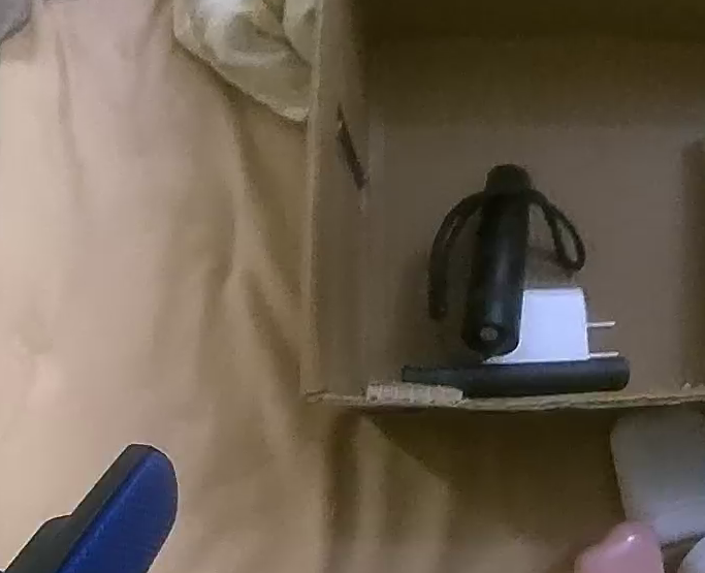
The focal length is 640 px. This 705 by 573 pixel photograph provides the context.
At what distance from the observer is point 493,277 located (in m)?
0.219

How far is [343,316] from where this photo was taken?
20.8 cm

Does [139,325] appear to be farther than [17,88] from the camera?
No

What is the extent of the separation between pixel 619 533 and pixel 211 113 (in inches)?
10.86

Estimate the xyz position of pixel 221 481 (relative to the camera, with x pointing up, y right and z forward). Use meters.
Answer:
(-0.075, -0.052, 0.236)

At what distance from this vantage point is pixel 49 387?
0.267m

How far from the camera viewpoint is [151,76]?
1.136 ft

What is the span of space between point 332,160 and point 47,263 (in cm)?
18.1

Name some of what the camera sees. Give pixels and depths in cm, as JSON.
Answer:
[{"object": "black pen-like stick", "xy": [522, 375], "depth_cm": 21.0}, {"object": "tan bedsheet", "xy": [202, 285], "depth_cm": 27.8}, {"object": "white flat case", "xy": [662, 471], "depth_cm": 20.8}, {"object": "black flashlight", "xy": [502, 254], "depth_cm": 22.5}, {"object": "white plug", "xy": [558, 331], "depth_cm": 22.6}]

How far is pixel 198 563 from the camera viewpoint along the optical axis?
0.223 m

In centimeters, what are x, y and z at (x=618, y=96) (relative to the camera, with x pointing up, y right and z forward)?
(8.9, 12.3, 27.0)

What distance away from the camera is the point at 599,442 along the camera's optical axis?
0.226 metres

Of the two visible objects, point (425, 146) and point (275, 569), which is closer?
point (275, 569)

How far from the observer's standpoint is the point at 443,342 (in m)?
0.252

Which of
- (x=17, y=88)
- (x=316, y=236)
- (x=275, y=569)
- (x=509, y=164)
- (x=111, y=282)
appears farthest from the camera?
(x=17, y=88)

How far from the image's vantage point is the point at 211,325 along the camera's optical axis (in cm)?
26.8

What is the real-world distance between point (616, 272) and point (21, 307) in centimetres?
28.1

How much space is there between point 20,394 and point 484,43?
27.7cm
